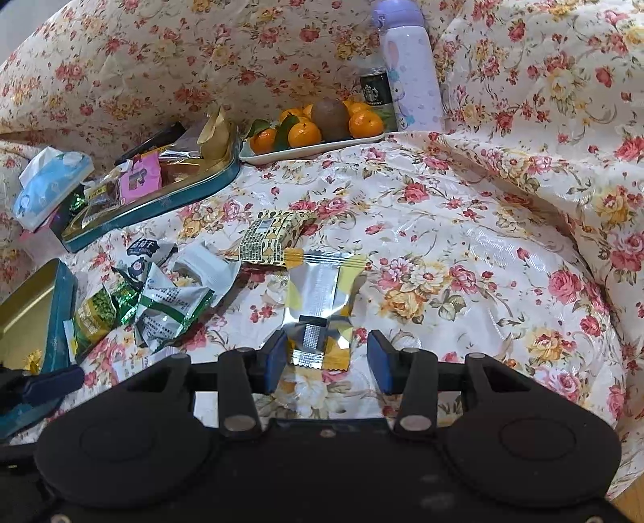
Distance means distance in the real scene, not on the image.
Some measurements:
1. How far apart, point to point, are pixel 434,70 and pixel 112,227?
449 mm
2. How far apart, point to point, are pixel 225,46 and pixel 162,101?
136 mm
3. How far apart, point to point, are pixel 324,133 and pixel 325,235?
177 mm
